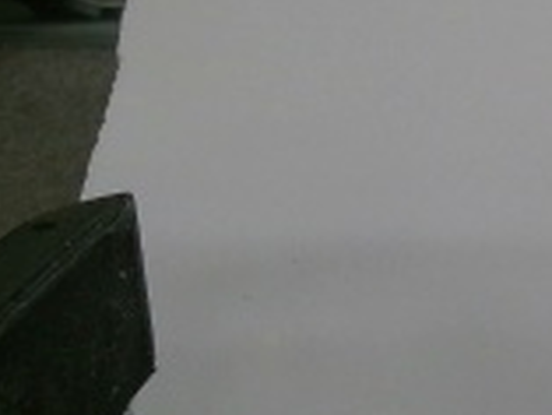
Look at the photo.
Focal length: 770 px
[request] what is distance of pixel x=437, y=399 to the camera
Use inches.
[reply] about 5.9 inches
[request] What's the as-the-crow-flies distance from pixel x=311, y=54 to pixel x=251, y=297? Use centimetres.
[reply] about 8.7 centimetres
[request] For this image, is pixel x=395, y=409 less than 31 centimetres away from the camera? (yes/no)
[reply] yes
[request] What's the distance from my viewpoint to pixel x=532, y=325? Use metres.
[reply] about 0.159 metres
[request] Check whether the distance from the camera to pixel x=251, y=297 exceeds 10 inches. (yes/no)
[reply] no
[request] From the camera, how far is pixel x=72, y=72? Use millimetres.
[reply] about 824 millimetres
